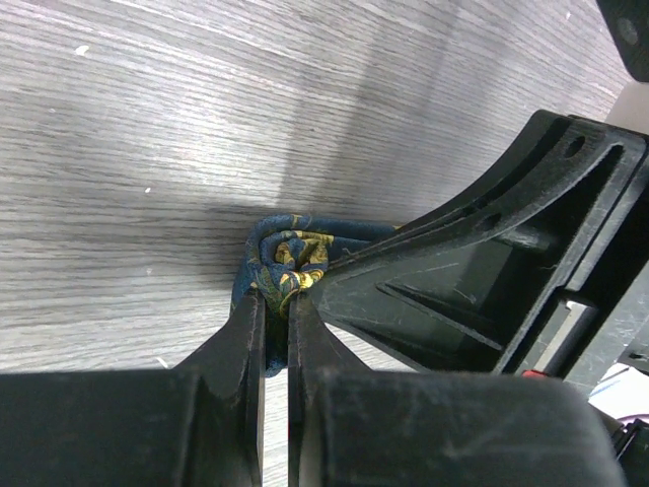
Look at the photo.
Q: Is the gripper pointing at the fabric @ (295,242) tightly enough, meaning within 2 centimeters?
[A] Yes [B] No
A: A
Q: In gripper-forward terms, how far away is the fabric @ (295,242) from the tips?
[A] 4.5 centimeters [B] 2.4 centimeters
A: B
